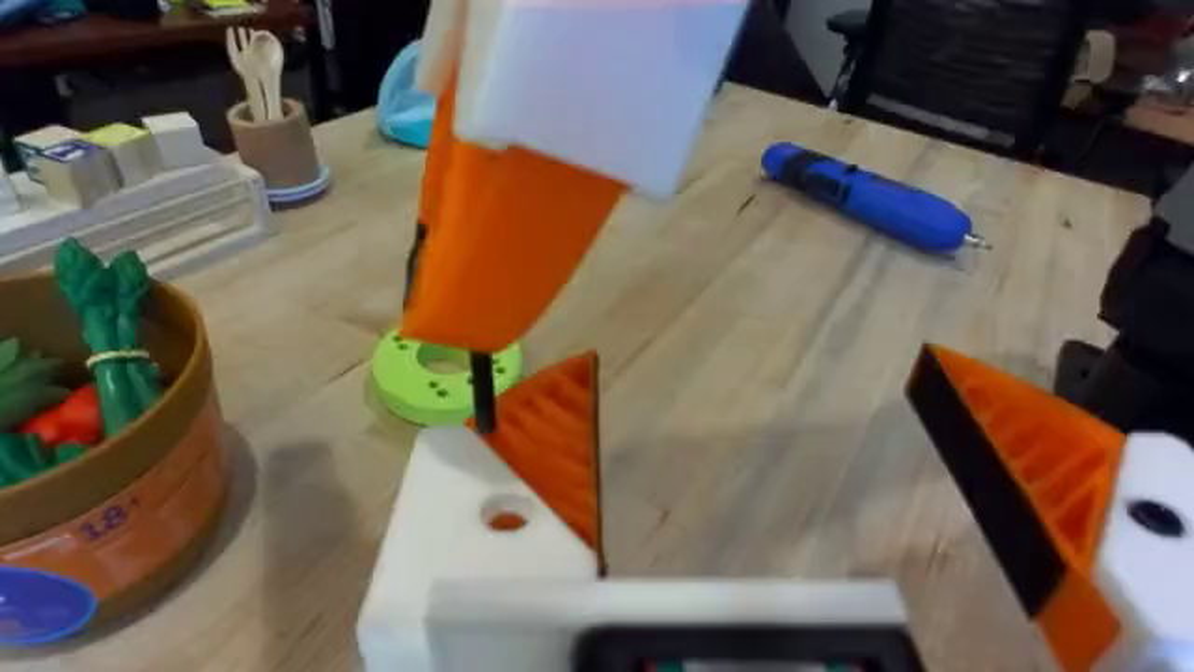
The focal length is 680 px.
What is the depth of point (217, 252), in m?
0.493
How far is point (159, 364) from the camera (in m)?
0.317
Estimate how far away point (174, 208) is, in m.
0.474
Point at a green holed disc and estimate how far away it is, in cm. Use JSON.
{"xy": [420, 370], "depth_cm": 39.3}
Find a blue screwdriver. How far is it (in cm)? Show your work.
Location: (902, 211)
Endpoints: (761, 159), (990, 245)
Apparent size = sqrt((990 - 761)^2 + (245 - 159)^2) = 245 px
Physical size ≈ 22.4 cm
Depth = focal length * physical size / apparent size = 680 * 22.4 / 245 = 62.2 cm
